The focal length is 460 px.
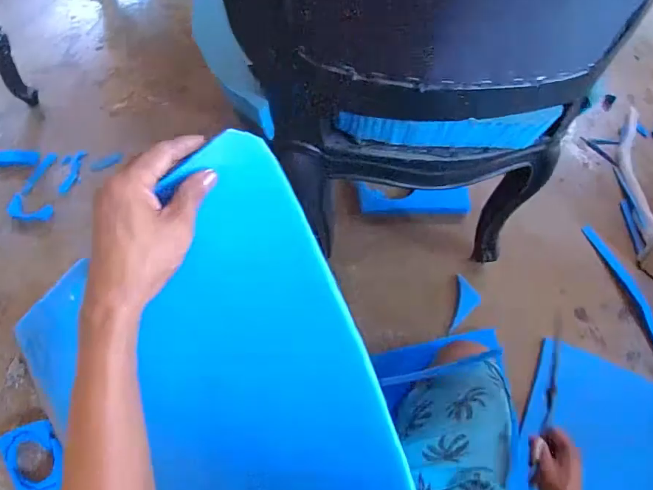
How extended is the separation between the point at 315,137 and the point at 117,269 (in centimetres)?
30.0

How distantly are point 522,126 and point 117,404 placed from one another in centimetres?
48.4

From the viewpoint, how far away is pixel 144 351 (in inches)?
16.50

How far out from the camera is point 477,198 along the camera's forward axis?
0.924 m

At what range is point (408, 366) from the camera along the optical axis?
0.771 m

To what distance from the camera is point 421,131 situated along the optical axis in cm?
47.5

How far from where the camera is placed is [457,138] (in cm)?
48.4

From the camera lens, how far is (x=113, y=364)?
0.274 meters

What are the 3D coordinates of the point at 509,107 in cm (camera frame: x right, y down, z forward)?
(18.9, -14.6, 42.7)

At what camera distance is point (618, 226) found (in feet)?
3.137

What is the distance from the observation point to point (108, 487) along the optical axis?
0.257 meters

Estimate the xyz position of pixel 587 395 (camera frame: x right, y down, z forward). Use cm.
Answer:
(51.4, 26.3, 73.5)

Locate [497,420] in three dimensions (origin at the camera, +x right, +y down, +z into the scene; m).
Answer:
(0.245, 0.234, 0.569)

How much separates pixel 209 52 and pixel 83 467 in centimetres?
43.6

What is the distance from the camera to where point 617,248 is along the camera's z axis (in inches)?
36.57
